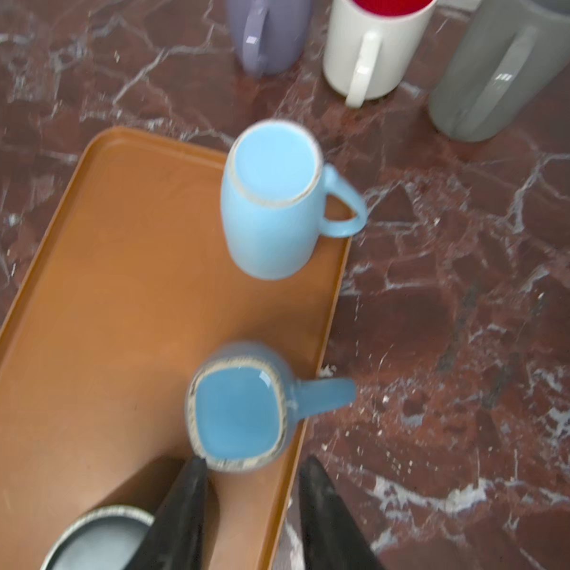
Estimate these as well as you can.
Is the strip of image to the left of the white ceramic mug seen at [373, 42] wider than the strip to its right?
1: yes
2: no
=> 1
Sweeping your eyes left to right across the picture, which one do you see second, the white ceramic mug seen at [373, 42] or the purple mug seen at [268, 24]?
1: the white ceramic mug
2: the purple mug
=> 1
